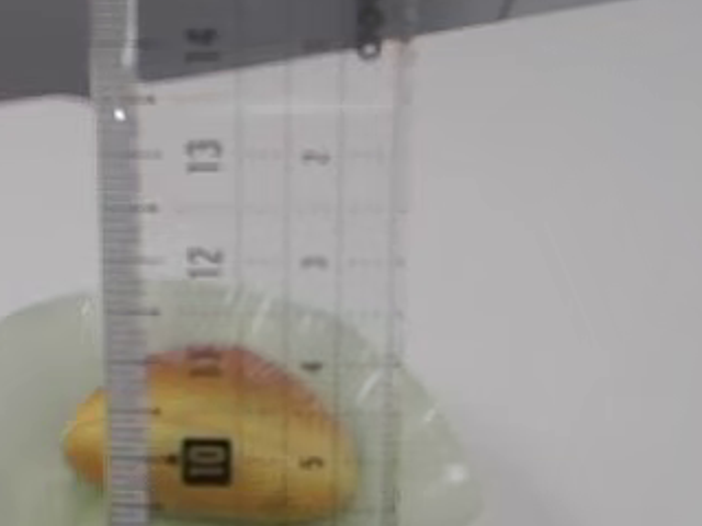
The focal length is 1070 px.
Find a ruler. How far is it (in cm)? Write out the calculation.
Location: (248, 49)
Edge pixels: (108, 455), (398, 455)
Size in the image = 398 - 108 = 290 px
True size ≈ 2.9 cm
Depth = focal length * true size / size in the image = 1070 * 2.9 / 290 = 10.7 cm
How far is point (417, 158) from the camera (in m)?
0.701
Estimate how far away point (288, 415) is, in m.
0.106
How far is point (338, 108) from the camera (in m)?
0.099
